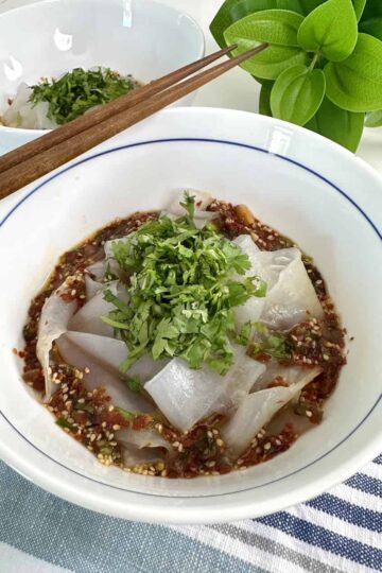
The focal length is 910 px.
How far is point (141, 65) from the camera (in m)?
0.606
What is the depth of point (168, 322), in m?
0.376
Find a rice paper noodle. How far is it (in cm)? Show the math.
Position in the image: (53, 328)
Edges: (46, 399), (68, 277)
Size in pixels = √((68 − 46)² + (399 − 277)²) = 124 px
Actual size ≈ 5.5 cm
Distance = focal length × actual size / size in pixels = 910 × 5.5 / 124 = 40.4 cm
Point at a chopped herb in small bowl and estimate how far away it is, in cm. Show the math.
Position in the image: (80, 91)
Edges: (32, 103), (134, 80)
Size in pixels = √((134 − 32)² + (103 − 80)²) = 105 px
Actual size ≈ 6.4 cm
Distance = focal length × actual size / size in pixels = 910 × 6.4 / 105 = 55.5 cm
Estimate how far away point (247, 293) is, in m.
0.393
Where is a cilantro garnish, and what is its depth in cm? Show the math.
Position in the image: (181, 293)
Edges: (186, 195), (190, 367)
Size in pixels = √((190 − 186)² + (367 − 195)²) = 172 px
Actual size ≈ 7.3 cm
Distance = focal length × actual size / size in pixels = 910 × 7.3 / 172 = 38.6 cm
